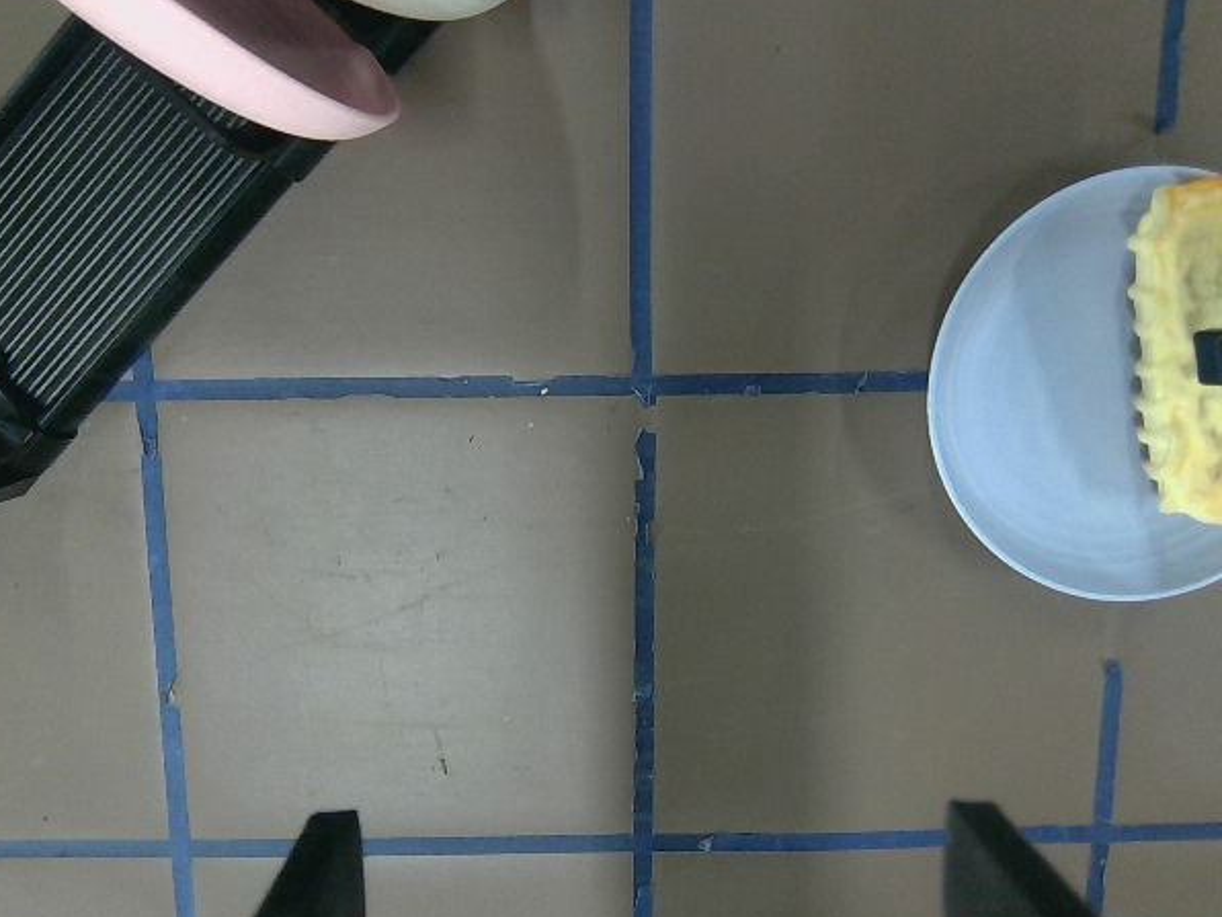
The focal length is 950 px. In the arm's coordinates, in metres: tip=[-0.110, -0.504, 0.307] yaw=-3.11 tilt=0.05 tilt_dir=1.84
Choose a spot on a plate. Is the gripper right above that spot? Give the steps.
Plate: pixel (1032, 396)
Where the gripper would land: (593, 504)
Offset right in the image: about 0.214 m
Offset up in the image: about 0.047 m
Image right, in the arm's axes = (cos(yaw), sin(yaw)) = (cos(-3.11), sin(-3.11)) = (-1.000, -0.032)
Image up, in the arm's axes = (-sin(yaw), cos(yaw)) = (0.032, -1.000)
Move = offset right * image right + offset up * image up = 0.214 * (-1.000, -0.032) + 0.047 * (0.032, -1.000) = (-0.212, -0.054) m
New position = tip + move = (-0.110, -0.504) + (-0.212, -0.054) = (-0.322, -0.558) m
Length of the move = sqrt((-0.212)^2 + (-0.054)^2) = 0.219 m
Lined up (within 0.02 m)? 0.219 >= 0.02, so no
